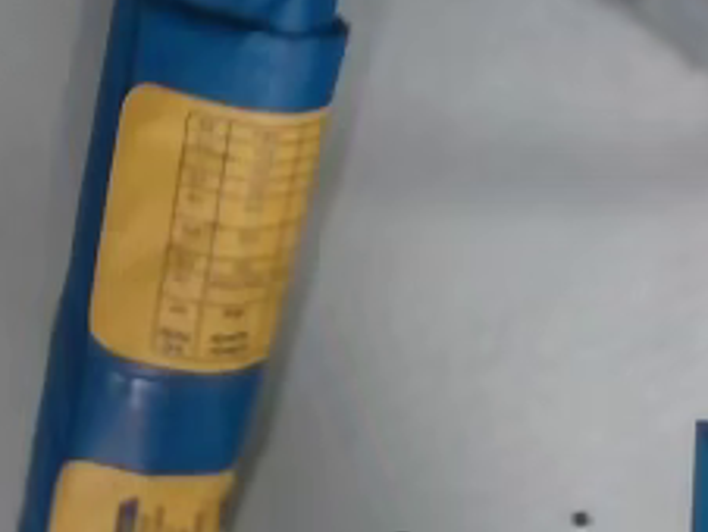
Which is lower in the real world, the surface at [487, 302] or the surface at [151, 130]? The surface at [487, 302].
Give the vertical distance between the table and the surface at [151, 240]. About 3.0 cm.
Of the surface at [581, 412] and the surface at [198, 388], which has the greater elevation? The surface at [198, 388].
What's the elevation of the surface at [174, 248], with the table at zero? About 3.0 cm.
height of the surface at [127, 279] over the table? About 2.9 cm.
